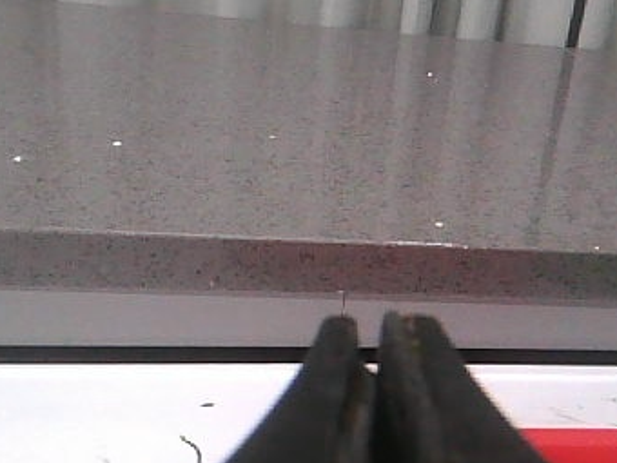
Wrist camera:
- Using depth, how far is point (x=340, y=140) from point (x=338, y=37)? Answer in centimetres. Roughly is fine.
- about 42 centimetres
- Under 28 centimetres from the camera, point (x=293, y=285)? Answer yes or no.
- no
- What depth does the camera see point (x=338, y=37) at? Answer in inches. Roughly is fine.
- about 45 inches
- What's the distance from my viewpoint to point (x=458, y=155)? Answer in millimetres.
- about 760 millimetres
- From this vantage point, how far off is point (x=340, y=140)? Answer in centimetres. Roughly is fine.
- about 77 centimetres
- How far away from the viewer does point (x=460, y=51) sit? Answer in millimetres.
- about 1146 millimetres
